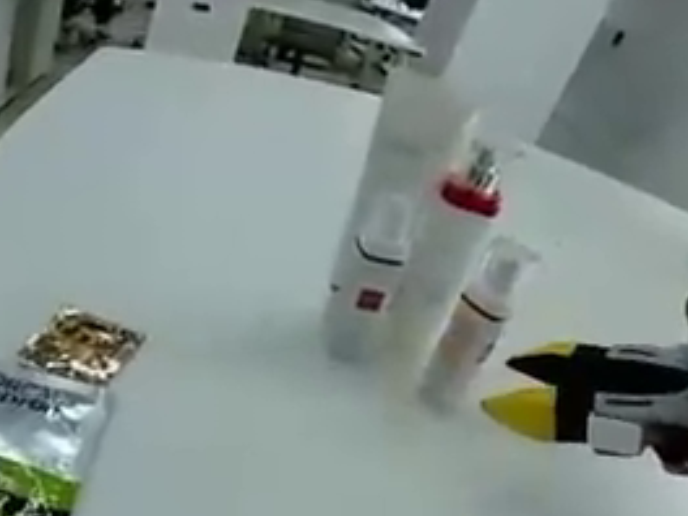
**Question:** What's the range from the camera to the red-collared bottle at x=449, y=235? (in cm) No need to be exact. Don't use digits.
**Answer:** thirty-four centimetres

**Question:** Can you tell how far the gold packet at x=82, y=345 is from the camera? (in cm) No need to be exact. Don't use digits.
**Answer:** thirty-one centimetres

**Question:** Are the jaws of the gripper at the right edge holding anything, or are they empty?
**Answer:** They look empty

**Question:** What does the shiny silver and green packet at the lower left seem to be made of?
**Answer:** Foil or plastic film

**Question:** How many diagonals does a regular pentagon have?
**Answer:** A regular pentagon has five diagonals.

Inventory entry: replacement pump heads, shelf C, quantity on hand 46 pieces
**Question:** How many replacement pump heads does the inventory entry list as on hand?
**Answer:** 46 pieces

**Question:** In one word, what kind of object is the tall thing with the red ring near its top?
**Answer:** Bottle

